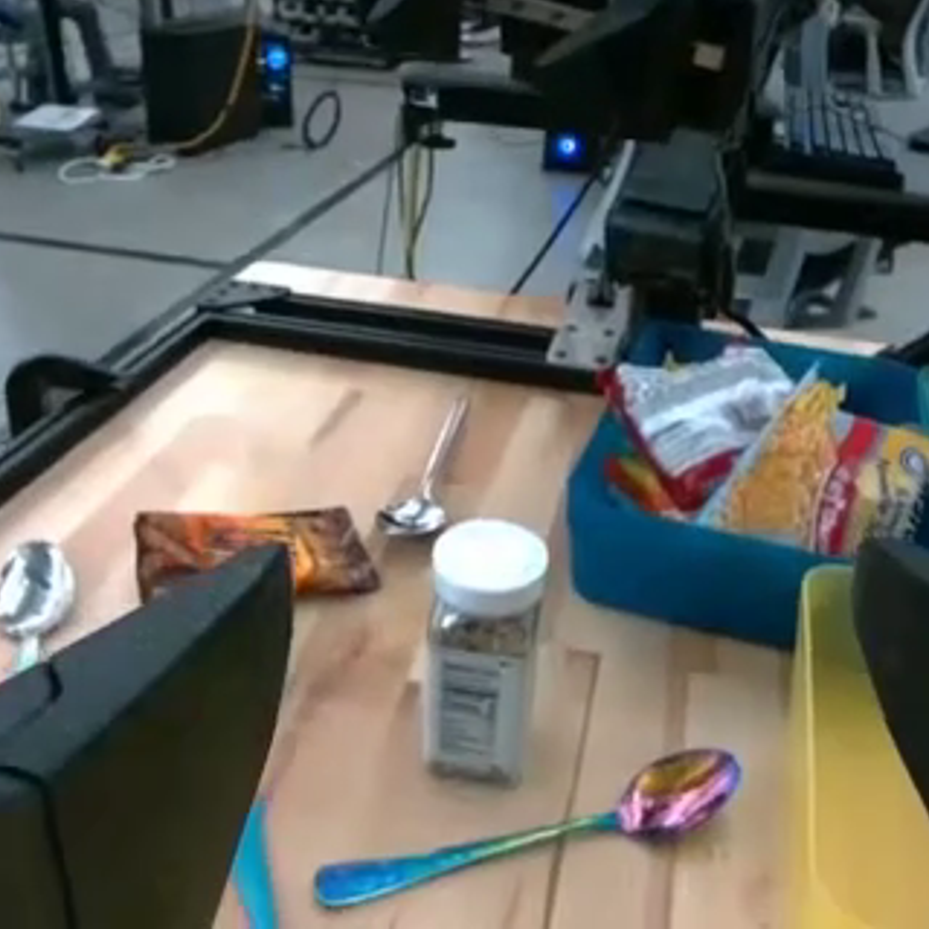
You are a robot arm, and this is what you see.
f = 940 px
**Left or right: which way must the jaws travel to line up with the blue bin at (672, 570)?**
For the blue bin at (672, 570), it's right.

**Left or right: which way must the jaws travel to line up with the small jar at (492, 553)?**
For the small jar at (492, 553), it's left.

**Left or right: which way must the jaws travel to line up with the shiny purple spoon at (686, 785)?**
For the shiny purple spoon at (686, 785), it's right.

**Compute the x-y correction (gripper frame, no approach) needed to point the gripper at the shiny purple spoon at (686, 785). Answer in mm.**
It's 69 mm right and 216 mm down in the gripper's frame.

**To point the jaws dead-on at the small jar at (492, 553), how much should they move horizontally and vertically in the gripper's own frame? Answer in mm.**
To center the small jar at (492, 553) on the tool axis, the gripper moves 10 mm left and 118 mm down.

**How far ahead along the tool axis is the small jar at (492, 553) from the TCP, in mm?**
226 mm along the approach axis.

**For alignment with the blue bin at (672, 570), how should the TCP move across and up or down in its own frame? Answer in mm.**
The in-plane displacement from the gripper axis to the blue bin at (672, 570) amounts to 80 mm right and 179 mm down.

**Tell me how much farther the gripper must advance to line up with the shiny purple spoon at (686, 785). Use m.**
Close to 0.211 m.

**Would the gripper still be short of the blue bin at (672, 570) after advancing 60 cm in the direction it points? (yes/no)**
no

